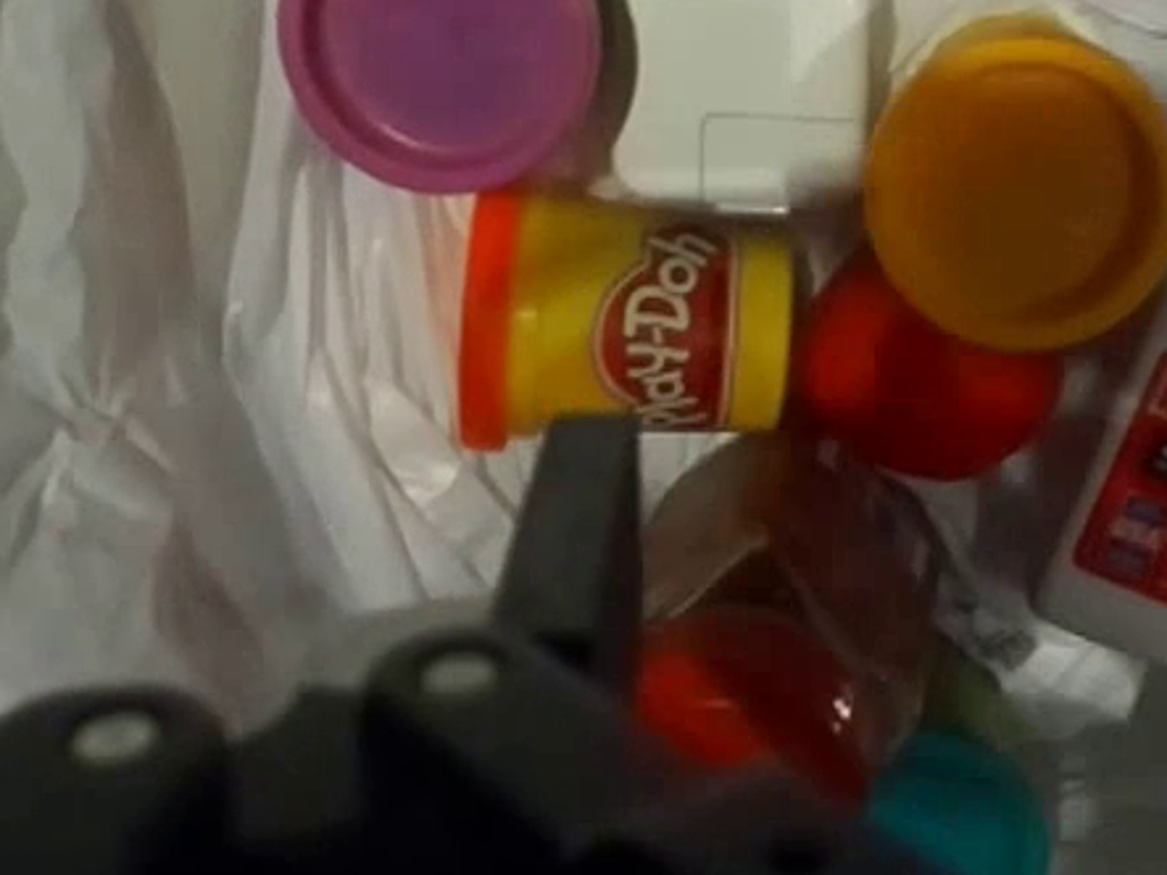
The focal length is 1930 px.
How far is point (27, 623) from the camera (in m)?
0.291
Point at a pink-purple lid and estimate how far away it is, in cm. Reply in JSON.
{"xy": [433, 6], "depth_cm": 30.5}
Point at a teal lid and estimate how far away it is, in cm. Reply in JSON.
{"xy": [960, 810], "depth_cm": 32.1}
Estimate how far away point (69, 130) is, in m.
0.283
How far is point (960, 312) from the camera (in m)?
0.308
